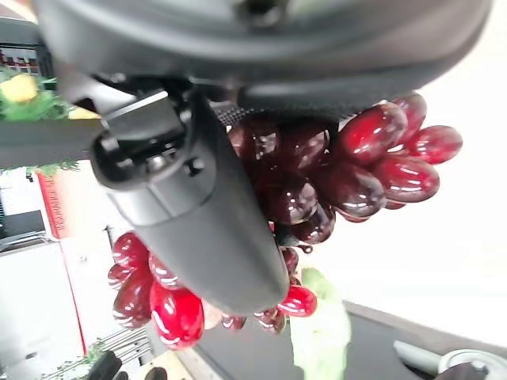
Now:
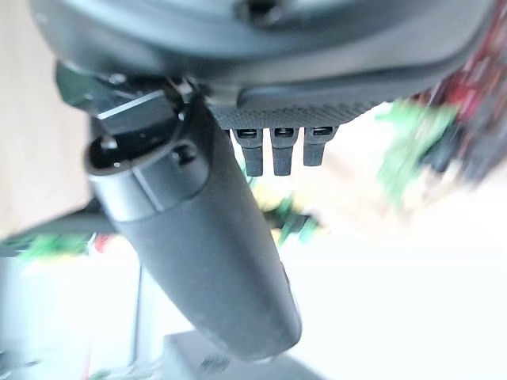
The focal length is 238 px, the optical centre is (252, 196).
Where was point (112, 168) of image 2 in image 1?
on the gripper
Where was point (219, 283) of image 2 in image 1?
moved
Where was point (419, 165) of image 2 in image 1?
hidden
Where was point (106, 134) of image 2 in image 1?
on the gripper
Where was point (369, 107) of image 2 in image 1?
moved
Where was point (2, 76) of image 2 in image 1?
out of view
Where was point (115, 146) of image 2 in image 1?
on the gripper
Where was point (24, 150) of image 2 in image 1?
out of view
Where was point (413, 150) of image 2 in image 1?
hidden
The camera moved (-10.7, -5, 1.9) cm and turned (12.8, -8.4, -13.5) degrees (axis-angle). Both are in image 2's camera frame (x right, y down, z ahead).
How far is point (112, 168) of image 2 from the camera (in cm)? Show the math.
In image 1: it moves with the camera, so can't triangulate
Depth by eye ≈ 5.6 cm
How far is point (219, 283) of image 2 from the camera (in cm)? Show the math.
In image 1: it moved, so can't triangulate
Depth by eye ≈ 7.3 cm
